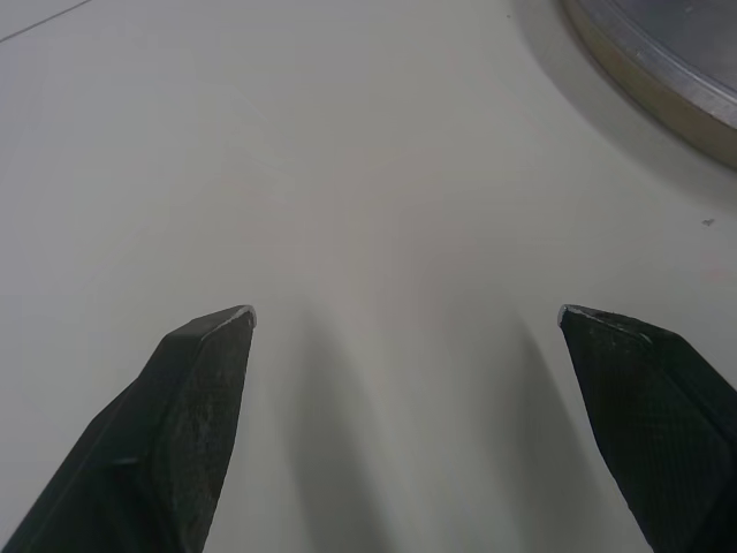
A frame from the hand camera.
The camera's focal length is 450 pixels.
the spot at pixel (572, 408) distance from the spot at pixel (656, 101) (centimeters):
9
viewer distance to the spot at pixel (362, 301) (centimeters):
13
straight-line distance the spot at pixel (374, 474) to the spot at pixel (693, 177) (centimeters):
11
distance from camera to the spot at pixel (374, 474) (centimeters):
11
depth at the spot at pixel (461, 368) (centimeters):
11
